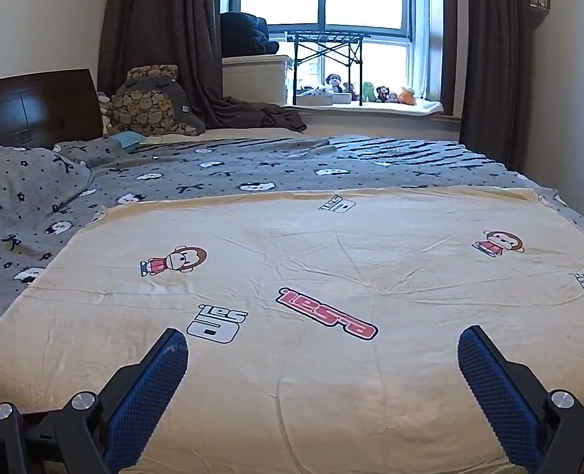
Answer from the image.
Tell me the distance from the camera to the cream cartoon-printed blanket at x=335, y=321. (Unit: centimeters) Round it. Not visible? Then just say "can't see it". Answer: Approximately 39 centimeters
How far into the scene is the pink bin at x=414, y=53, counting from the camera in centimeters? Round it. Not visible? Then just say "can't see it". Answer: can't see it
